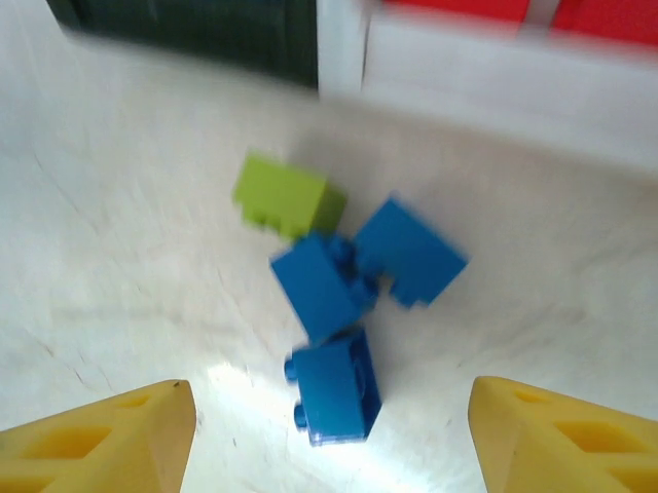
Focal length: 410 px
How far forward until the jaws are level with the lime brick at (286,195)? ~0.06 meters
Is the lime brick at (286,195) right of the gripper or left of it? left
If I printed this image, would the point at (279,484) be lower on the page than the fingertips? yes
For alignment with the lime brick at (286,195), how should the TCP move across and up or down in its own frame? 0.01 meters to the left / 0.03 meters up
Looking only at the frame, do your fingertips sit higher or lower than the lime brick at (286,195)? lower
